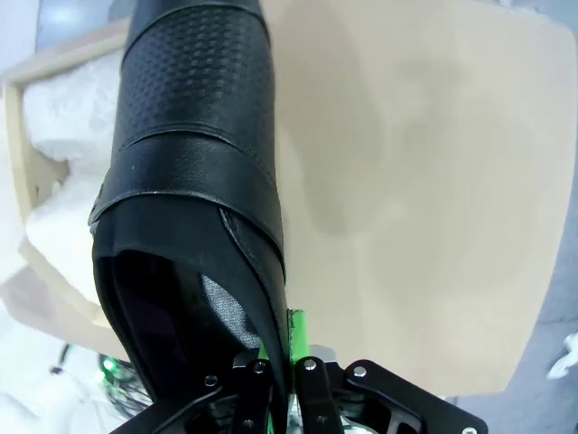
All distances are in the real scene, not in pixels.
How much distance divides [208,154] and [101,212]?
3.6cm

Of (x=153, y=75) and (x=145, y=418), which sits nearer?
(x=145, y=418)

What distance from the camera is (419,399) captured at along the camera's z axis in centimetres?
8.2

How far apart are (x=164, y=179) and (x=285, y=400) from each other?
7.9cm

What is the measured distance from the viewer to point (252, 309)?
0.297 feet

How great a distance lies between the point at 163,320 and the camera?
0.386ft

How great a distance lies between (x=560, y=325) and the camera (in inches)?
48.65

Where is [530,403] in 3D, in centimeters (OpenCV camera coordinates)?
(157.6, 116.2, 148.3)

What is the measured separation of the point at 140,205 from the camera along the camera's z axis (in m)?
0.08

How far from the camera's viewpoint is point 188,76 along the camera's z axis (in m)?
0.10

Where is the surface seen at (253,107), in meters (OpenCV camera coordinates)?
(-0.012, -0.041, 0.108)

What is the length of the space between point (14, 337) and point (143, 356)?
67.0 centimetres

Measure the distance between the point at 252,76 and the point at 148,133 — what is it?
4.2cm

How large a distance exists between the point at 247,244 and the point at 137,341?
0.06 metres

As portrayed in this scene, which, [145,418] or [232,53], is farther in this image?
[232,53]

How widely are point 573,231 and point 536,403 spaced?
1.30 meters

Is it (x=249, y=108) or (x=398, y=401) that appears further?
(x=249, y=108)

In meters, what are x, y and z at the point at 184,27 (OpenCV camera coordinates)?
(-0.037, -0.071, 0.100)

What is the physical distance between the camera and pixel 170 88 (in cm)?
9.8

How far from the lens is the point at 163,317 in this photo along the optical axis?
0.12 m

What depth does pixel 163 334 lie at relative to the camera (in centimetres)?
11.7
